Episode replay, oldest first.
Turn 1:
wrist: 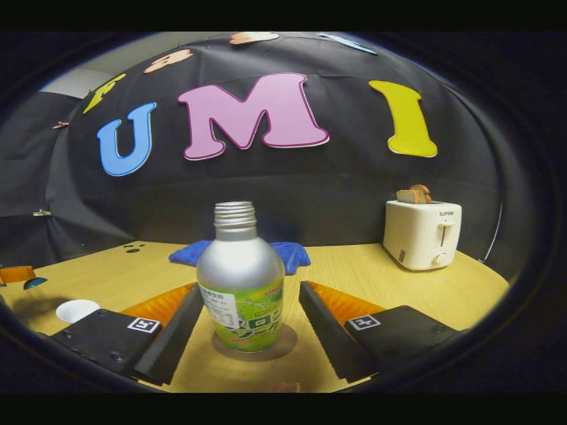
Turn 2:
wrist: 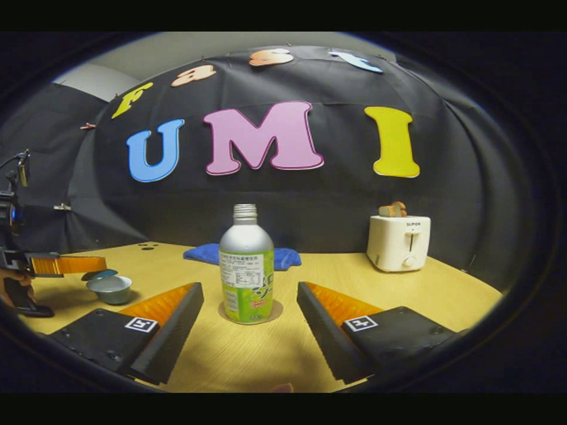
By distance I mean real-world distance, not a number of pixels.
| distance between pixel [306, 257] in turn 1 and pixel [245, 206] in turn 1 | 361 millimeters |
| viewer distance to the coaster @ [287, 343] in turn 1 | 182 millimeters |
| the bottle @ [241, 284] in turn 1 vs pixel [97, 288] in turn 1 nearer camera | The bottle @ [241, 284] in turn 1 |
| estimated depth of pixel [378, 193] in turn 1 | 481 millimeters |
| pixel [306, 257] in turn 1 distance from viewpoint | 459 millimeters |
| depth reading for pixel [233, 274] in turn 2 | 217 millimeters |
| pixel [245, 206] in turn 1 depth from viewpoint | 134 millimeters |
